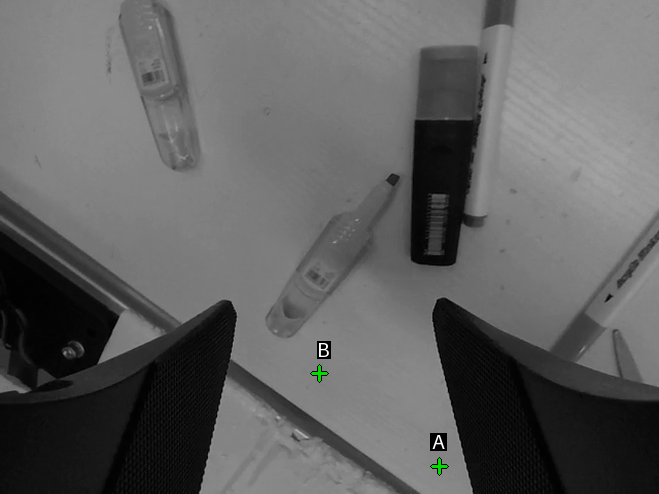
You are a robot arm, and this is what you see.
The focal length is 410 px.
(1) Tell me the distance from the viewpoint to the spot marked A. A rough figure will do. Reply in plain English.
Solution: The spot marked A appears at a camera distance of 0.26 m.
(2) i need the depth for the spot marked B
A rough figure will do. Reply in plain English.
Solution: Along the camera's viewing axis, the spot marked B is 0.26 m out.
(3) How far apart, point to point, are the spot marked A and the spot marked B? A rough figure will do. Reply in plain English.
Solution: From the spot marked A to the spot marked B it is 0.10 m.
